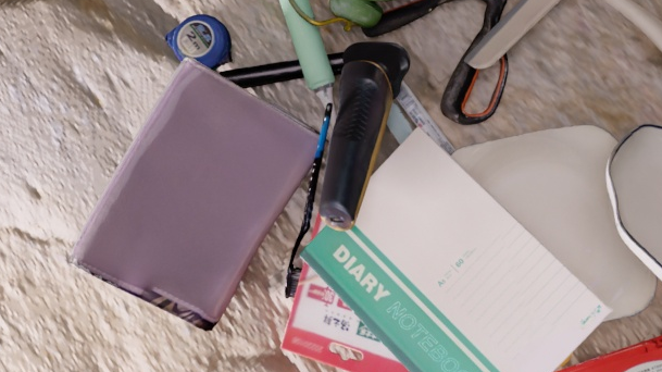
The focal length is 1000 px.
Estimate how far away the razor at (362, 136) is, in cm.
83.5
